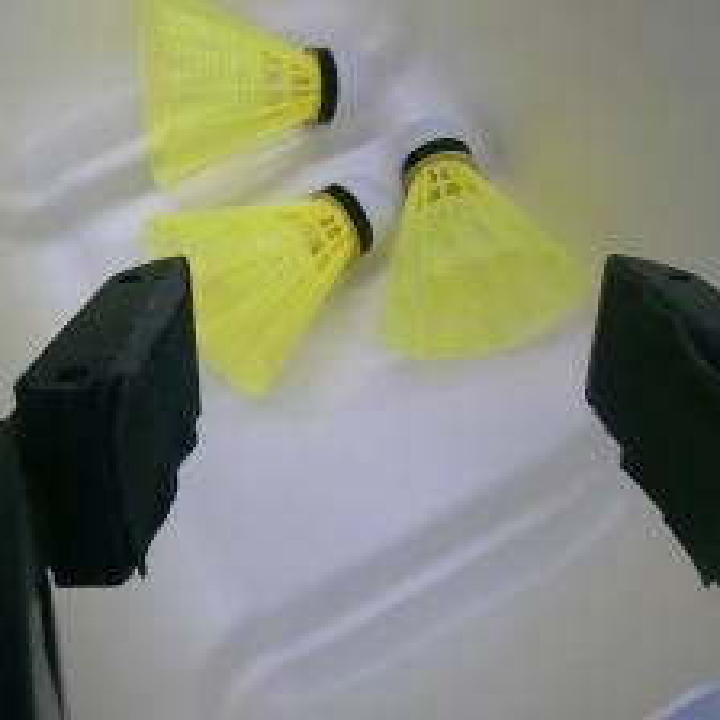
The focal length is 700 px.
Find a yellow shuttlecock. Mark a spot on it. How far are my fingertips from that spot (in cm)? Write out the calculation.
Where the fingertips would meet: at (409, 347), depth ~ 11.2 cm
Yellow shuttlecock: at (486, 281), depth ~ 22.4 cm
Forward = object depth - fingertip depth = 22.4 - 11.2 = 11.2 cm
Right of the fingertips ~ 3.5 cm
Down from the fingertips ~ -1.9 cm
Distance = sqrt(forward**2 + right**2 + down**2) = sqrt(11.2**2 + 3.5**2 + (-1.9)**2) = 11.9 cm
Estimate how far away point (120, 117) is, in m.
0.258
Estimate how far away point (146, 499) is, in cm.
8.3
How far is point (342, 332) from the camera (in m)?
0.252
